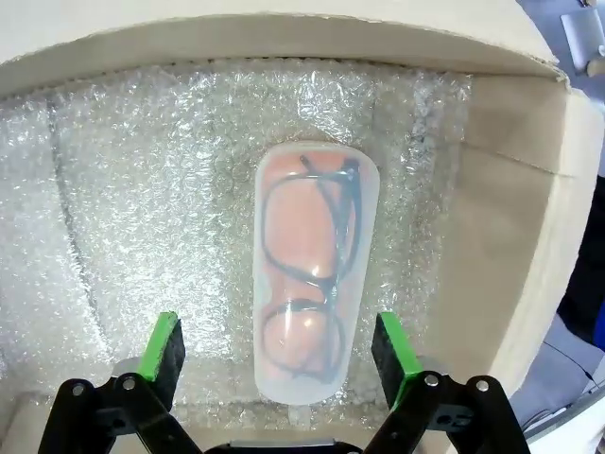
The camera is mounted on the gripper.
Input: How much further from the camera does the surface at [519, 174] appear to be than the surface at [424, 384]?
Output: From the viewpoint, the surface at [519, 174] is farther than the surface at [424, 384] by approximately 3.3 cm.
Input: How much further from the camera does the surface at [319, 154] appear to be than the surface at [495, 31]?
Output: From the viewpoint, the surface at [319, 154] is farther than the surface at [495, 31] by approximately 8.3 cm.
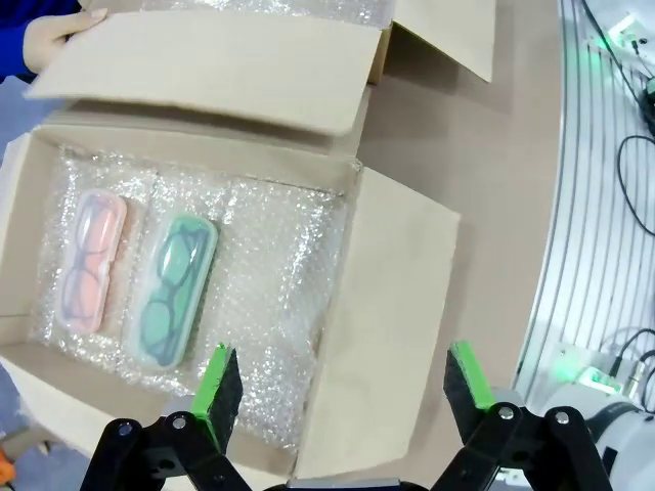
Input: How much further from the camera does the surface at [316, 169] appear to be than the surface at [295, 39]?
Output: From the viewpoint, the surface at [316, 169] is farther than the surface at [295, 39] by approximately 4.8 cm.
